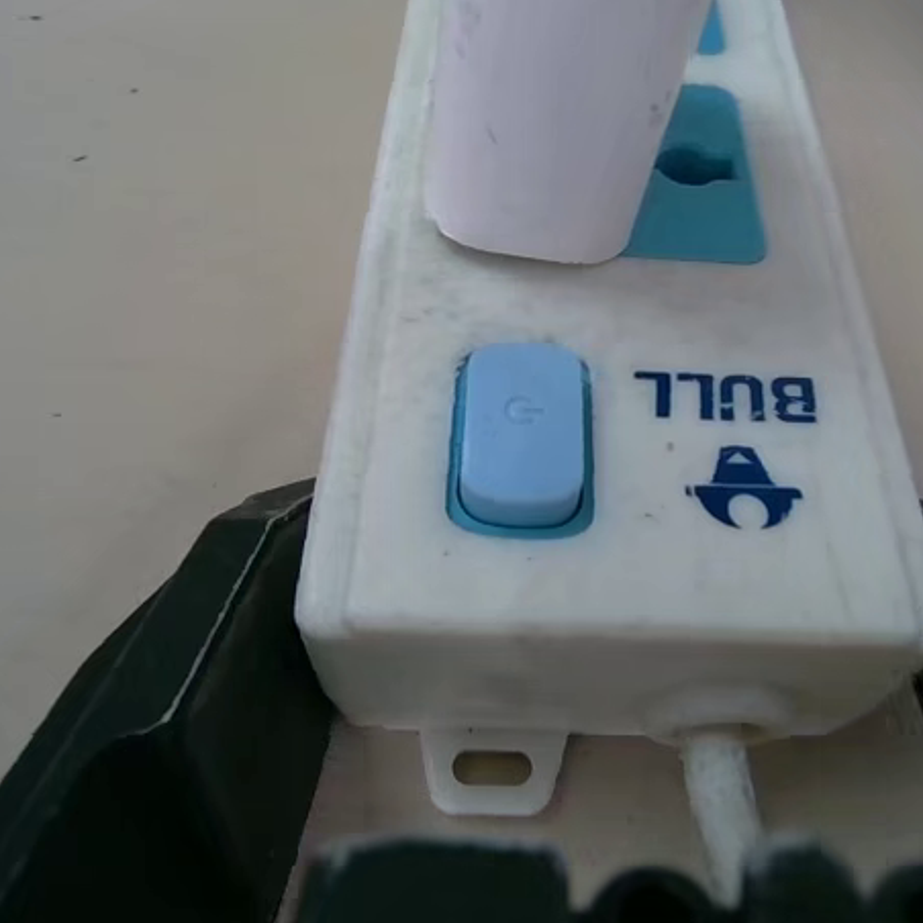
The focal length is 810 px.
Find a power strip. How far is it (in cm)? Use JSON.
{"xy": [748, 585], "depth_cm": 6.7}
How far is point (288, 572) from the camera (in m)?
0.076
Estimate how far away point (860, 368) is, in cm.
8.0
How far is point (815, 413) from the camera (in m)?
0.077
